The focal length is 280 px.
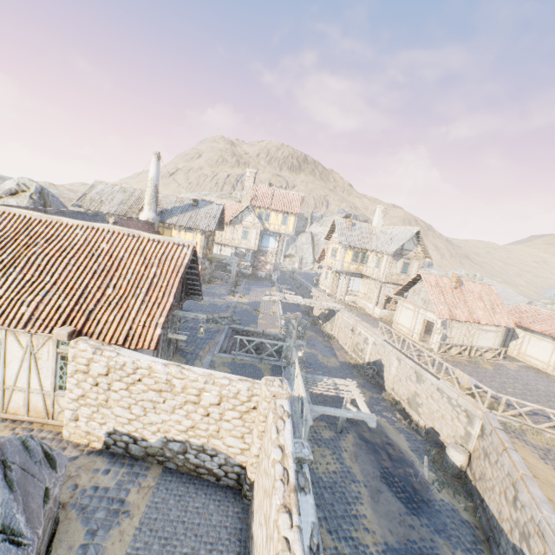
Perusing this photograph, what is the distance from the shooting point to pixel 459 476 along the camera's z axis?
546 inches

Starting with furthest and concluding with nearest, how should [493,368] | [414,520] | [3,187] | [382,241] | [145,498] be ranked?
[382,241], [3,187], [493,368], [414,520], [145,498]

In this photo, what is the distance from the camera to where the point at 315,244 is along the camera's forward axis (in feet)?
250

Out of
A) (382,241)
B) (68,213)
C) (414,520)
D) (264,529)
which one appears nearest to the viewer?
(264,529)

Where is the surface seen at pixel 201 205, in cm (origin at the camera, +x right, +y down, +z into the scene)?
(-806, -760, 2948)

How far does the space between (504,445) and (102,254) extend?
17.6m

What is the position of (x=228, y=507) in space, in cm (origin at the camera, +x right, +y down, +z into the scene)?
(-124, 582, 702)

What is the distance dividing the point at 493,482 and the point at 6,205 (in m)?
23.0

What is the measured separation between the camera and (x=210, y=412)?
738 centimetres

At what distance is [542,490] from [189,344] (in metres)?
15.7

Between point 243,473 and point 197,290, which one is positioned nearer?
point 243,473

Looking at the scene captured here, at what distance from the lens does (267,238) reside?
130 feet

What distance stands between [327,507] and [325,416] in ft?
19.1

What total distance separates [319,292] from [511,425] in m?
25.2

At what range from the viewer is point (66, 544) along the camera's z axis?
568 cm

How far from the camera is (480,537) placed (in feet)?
36.2

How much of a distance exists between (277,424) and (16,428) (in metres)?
8.04

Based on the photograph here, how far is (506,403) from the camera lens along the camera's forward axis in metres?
15.6

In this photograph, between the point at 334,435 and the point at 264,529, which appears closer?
the point at 264,529

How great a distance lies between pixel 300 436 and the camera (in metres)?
9.77

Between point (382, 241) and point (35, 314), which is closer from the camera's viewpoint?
point (35, 314)

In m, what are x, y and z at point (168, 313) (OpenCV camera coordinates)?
(-3.48, 1.15, 8.88)

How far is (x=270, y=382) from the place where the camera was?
7016 millimetres
